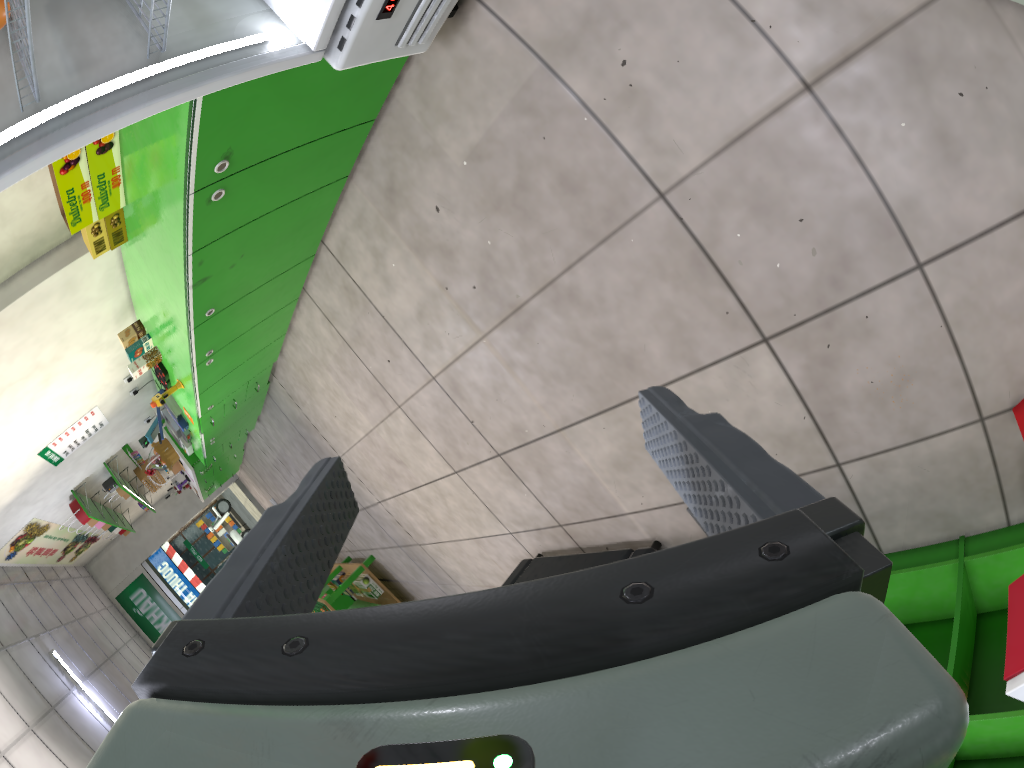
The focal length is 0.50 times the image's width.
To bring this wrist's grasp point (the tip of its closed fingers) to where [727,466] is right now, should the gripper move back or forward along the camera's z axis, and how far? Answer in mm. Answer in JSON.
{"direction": "back", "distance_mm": 72}

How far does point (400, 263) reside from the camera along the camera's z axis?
1891 millimetres

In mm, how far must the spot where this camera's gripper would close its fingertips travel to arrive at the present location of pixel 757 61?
1065

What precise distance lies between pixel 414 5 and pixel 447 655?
1.207 meters

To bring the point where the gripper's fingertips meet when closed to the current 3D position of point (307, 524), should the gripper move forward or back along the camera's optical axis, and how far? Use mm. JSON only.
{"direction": "back", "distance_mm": 43}

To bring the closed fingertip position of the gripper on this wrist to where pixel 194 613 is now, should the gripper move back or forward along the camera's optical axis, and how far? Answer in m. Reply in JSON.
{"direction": "back", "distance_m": 0.092}

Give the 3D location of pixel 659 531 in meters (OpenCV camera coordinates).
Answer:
(0.581, 0.581, 1.905)

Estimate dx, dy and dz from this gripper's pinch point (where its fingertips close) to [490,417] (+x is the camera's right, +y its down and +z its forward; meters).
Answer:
(-0.083, 0.114, 1.947)

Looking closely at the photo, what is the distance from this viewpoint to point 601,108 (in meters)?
1.094

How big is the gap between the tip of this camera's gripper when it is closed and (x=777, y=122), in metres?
1.059

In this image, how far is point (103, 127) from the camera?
1.949 feet

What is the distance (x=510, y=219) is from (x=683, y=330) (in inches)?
23.46

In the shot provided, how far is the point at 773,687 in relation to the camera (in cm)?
4.1

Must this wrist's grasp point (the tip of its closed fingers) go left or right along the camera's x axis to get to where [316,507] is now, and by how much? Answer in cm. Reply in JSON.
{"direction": "left", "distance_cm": 5.5}

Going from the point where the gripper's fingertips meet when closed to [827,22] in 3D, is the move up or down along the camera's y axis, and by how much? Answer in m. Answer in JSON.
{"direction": "up", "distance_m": 0.724}

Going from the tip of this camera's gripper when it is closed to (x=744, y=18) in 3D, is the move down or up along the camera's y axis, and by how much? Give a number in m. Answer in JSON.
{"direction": "up", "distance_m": 0.765}

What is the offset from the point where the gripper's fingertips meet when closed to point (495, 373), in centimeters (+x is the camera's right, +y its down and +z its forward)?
(-5.6, -6.5, 175.4)

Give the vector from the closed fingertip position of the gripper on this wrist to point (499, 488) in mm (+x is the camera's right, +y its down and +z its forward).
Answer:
(-54, 480, 2263)

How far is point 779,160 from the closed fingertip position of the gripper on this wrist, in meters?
1.066

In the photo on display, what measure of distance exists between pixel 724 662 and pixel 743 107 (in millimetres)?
1152
